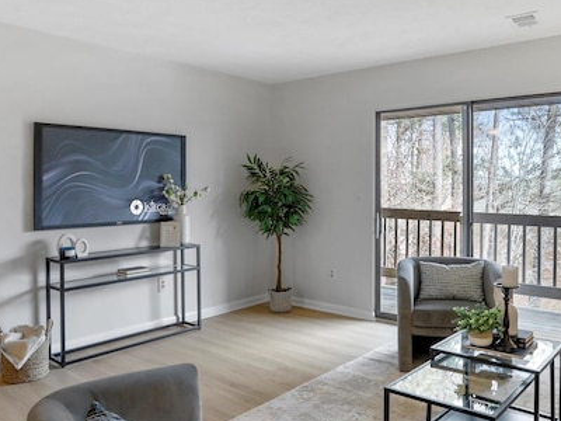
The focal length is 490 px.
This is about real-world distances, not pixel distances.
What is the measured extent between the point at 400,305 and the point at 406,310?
0.19 feet

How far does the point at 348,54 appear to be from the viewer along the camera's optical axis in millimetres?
4482

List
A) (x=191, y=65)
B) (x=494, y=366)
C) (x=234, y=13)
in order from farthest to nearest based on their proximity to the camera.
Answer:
(x=191, y=65) → (x=234, y=13) → (x=494, y=366)

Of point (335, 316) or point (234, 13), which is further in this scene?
point (335, 316)

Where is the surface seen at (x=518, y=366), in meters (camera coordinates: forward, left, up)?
(2.36, -1.15, -0.75)

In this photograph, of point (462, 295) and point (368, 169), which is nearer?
point (462, 295)

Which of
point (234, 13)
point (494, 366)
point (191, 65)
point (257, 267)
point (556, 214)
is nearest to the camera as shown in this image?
point (494, 366)

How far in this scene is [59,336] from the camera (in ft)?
13.1

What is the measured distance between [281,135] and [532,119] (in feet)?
8.98

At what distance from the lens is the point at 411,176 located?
4.90 meters

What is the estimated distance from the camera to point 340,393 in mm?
3297

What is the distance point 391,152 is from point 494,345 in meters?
2.73

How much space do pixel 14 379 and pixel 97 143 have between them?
6.26 feet

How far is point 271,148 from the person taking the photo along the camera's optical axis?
589 centimetres

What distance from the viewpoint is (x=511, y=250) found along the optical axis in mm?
4307

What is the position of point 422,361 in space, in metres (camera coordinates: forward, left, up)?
(3.82, -1.11, -1.17)

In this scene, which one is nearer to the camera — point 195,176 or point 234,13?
point 234,13

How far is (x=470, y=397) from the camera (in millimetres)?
2195

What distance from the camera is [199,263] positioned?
16.0 feet

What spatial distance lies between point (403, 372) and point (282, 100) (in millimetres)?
3423

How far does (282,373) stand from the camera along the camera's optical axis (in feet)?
12.0

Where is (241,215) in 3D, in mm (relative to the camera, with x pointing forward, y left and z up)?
(5624, 443, -51)

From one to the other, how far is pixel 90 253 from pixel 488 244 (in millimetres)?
3539
